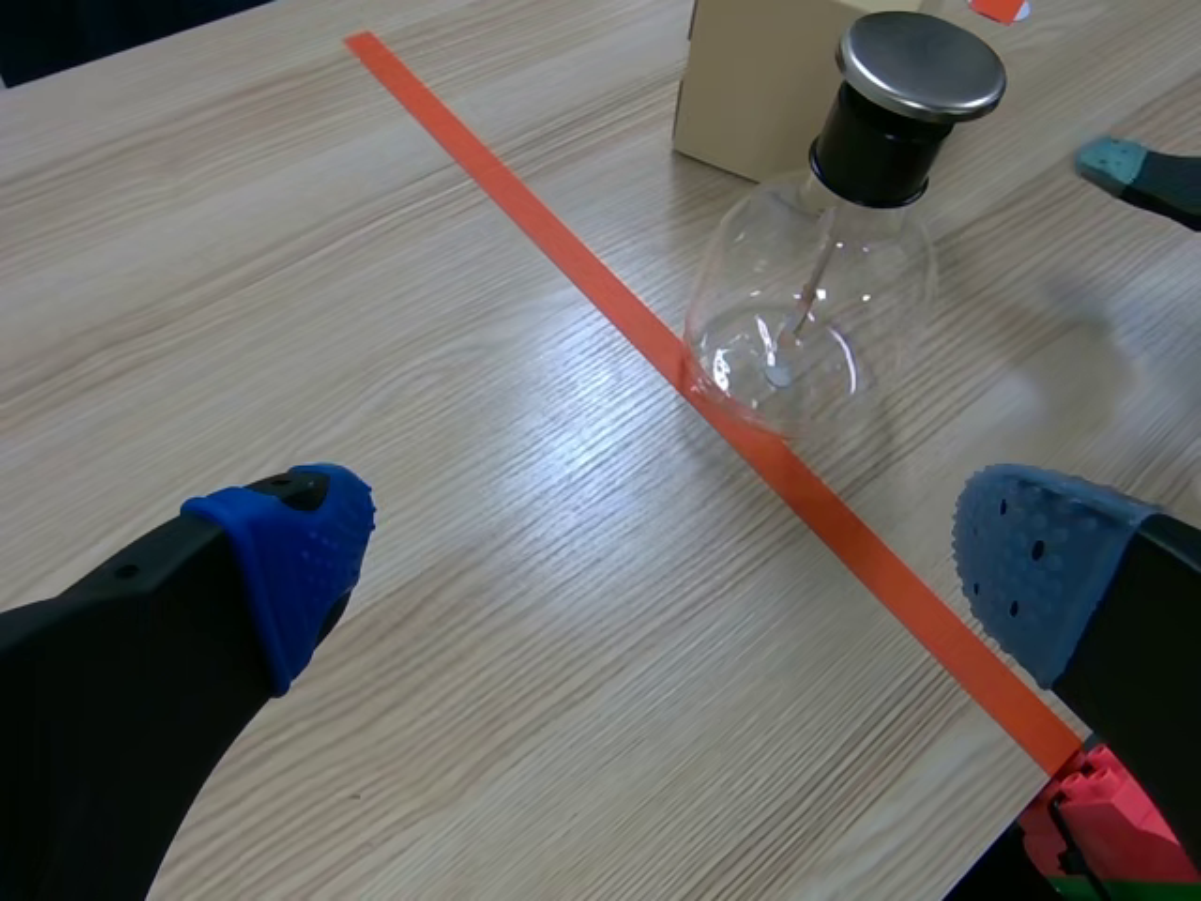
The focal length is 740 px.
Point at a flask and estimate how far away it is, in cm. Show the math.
Position in the image: (819, 276)
Edges: (754, 191), (932, 250)
Size in the image = √((932 − 754)² + (250 − 191)²) = 188 px
True size ≈ 6.8 cm
Distance from the camera = focal length × true size ÷ size in the image = 740 × 6.8 ÷ 188 = 26.8 cm
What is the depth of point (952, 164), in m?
0.41
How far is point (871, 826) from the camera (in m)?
0.25
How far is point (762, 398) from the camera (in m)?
0.31
